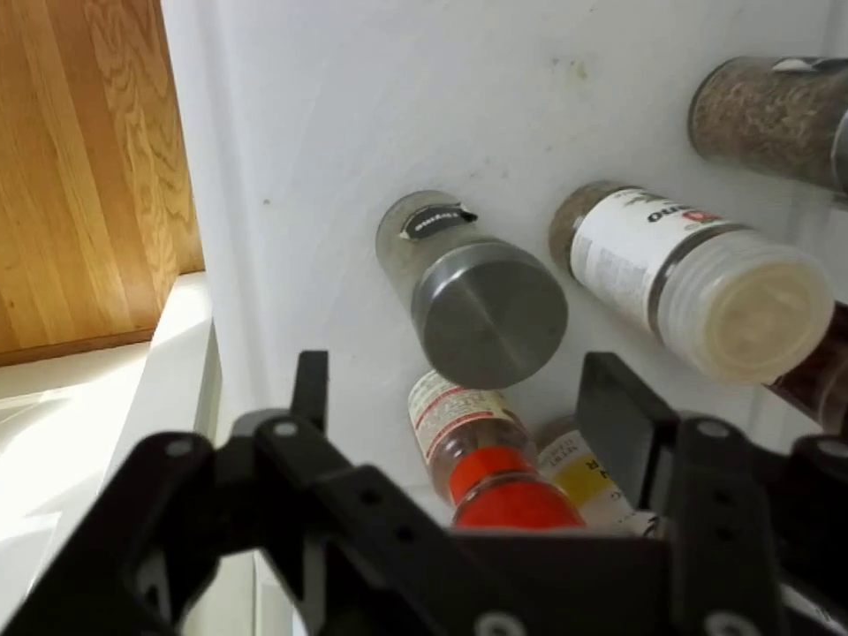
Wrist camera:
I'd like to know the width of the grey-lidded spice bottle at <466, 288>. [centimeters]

4.0 cm

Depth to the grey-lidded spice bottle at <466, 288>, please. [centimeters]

19.1 cm

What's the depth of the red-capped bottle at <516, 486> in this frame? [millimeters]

225 mm

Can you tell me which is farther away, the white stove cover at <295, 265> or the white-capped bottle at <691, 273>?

the white stove cover

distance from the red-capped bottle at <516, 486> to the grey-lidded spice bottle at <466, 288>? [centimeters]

7.9 cm

